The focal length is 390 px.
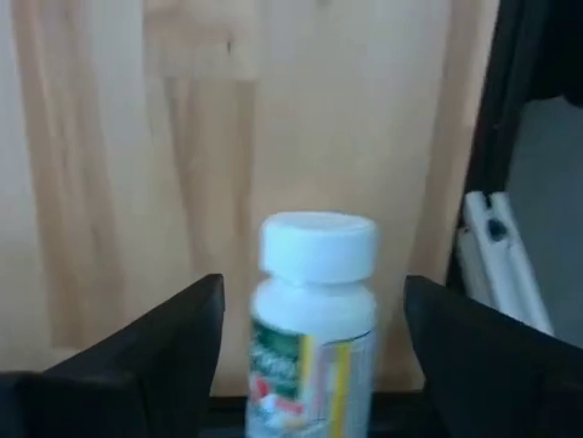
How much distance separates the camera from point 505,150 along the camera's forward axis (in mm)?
184

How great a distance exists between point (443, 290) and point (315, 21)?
11.8 centimetres

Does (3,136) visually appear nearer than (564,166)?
Yes

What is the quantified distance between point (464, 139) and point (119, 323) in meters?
0.181

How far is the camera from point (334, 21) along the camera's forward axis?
0.518 feet

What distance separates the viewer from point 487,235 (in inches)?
7.19

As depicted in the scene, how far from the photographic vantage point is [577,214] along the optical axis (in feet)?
0.659

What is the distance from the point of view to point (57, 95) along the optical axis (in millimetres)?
150

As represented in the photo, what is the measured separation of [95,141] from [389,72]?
12.5 cm

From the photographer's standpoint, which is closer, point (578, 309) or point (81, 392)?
point (81, 392)

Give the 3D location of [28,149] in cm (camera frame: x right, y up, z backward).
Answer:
(-10.5, 2.8, -15.3)

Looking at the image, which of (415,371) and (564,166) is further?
(415,371)

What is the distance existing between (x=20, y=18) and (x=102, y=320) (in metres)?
0.127

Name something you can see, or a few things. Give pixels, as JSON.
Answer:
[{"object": "big white bottle", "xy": [313, 319]}]

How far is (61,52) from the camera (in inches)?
5.73

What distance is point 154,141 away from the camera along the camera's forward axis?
0.527 ft

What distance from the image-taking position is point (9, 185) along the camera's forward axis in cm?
15.6

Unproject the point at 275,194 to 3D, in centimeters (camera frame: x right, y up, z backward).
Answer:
(-0.7, 1.1, -17.5)
